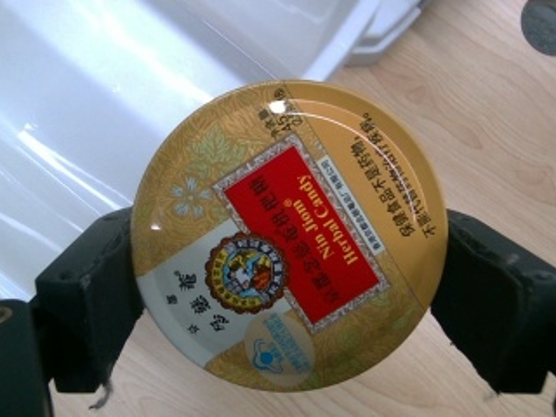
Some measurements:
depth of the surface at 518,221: 10.6 inches.
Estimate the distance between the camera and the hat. Not found.
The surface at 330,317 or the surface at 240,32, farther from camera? The surface at 240,32.
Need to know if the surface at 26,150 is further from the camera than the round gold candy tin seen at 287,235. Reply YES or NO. YES.
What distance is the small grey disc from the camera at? 11.1 inches.
